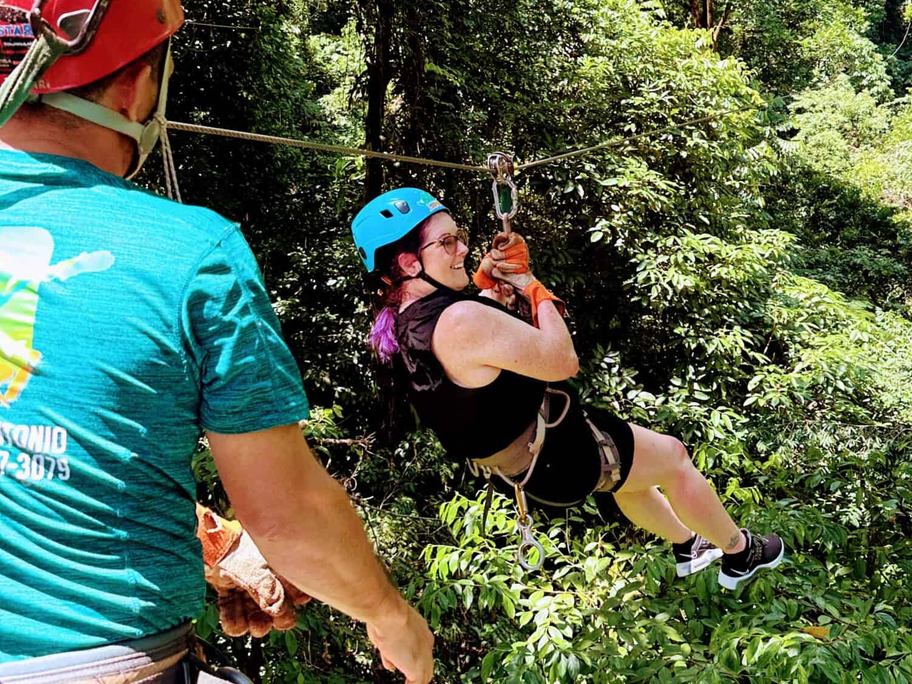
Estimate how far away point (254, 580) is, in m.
1.367
